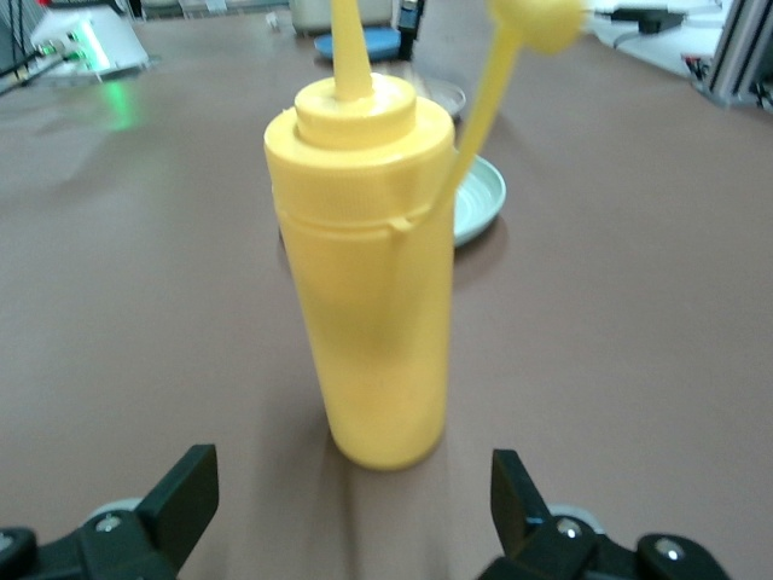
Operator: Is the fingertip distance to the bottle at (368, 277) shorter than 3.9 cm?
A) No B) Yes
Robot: A
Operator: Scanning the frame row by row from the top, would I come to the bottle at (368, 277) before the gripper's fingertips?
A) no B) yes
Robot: B
